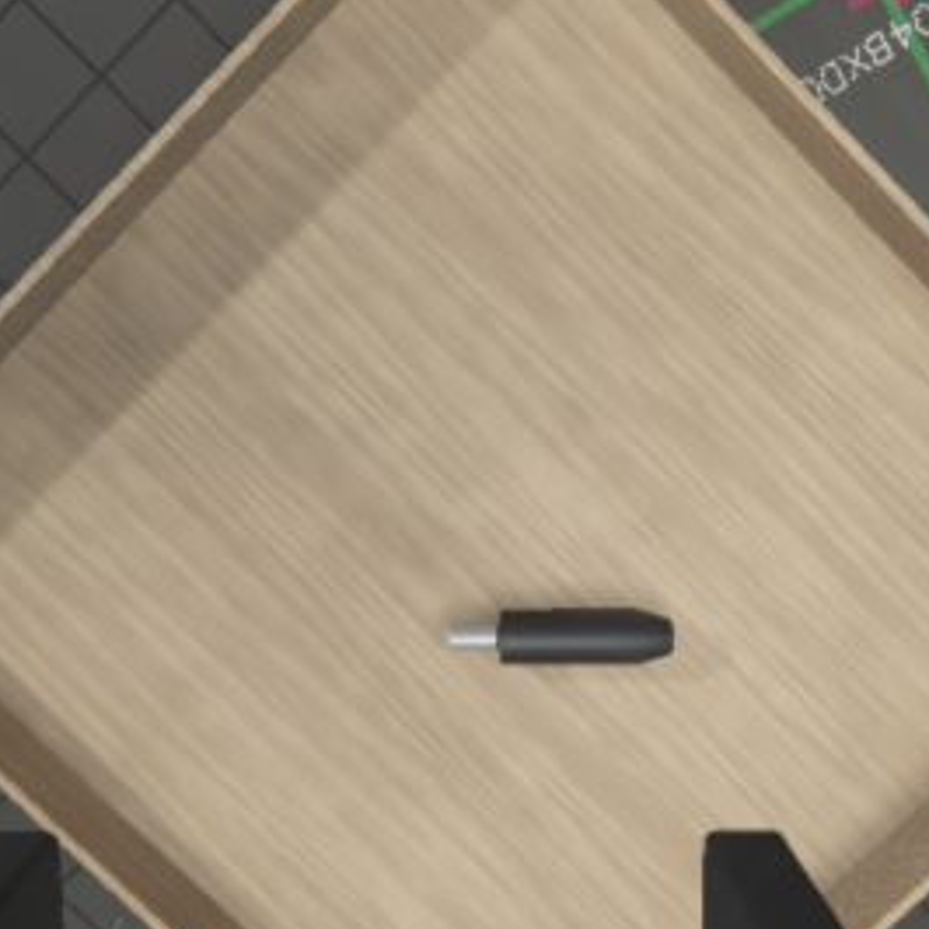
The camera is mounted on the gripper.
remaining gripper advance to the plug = 4.1 inches
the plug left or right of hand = right
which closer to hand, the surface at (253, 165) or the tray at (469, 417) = the tray
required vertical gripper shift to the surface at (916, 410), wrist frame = up 1.9 inches
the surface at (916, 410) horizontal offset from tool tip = right 4.0 inches
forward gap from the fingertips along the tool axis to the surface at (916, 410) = 4.6 inches
